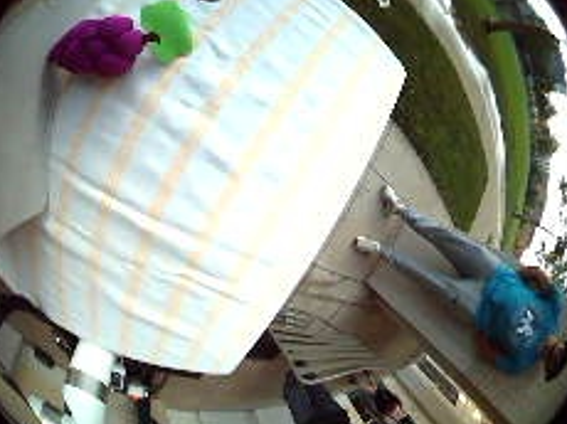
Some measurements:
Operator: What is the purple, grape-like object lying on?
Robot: A striped cloth
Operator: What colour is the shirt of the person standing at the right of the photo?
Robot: Bright blue
Operator: How far off is the striped cloth near (x=220, y=183) from whoever took this picture?
Robot: 0.204 m
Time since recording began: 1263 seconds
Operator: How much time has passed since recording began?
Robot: 1263 seconds have passed since recording began.
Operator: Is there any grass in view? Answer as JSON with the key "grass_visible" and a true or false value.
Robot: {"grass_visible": true}
